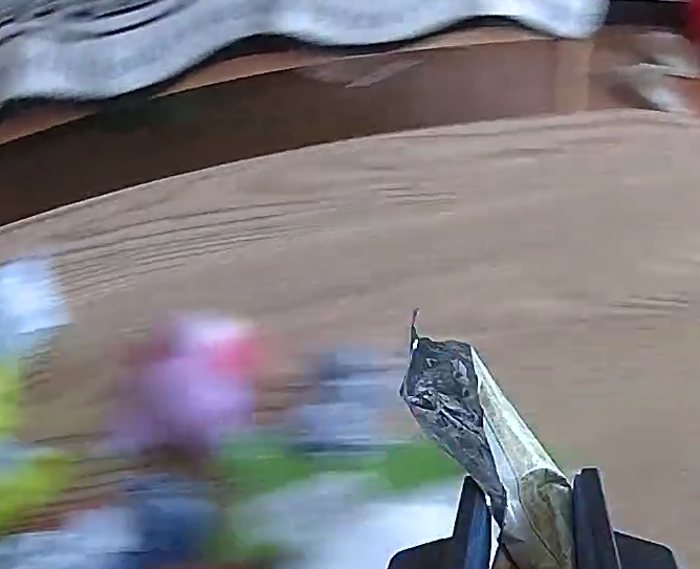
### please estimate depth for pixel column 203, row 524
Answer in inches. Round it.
9

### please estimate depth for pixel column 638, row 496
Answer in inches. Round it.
10

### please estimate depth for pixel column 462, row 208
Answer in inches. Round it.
16

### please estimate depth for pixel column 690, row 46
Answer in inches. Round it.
74

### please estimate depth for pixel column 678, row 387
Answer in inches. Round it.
11

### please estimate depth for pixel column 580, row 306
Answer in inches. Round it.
13

